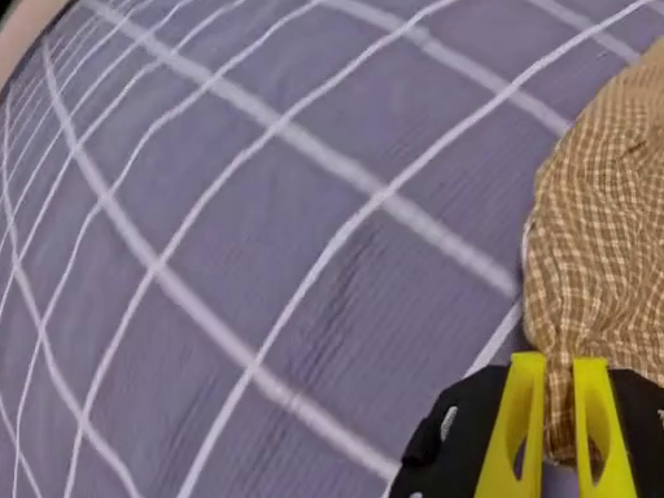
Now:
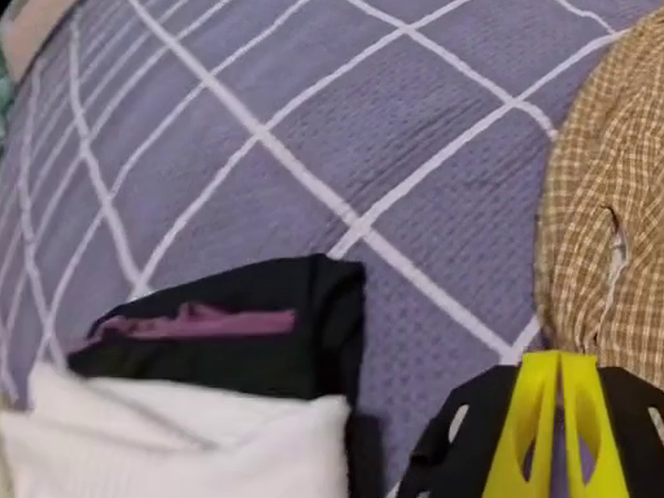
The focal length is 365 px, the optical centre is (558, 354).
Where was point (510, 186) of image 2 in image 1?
[254, 491]
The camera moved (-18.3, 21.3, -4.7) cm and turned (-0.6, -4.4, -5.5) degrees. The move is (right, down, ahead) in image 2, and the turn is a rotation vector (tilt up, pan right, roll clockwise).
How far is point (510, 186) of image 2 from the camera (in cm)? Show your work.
Same point in image 1: (254, 491)
Lens distortion: too large to triangulate
Depth by eye ≈ 27.2 cm
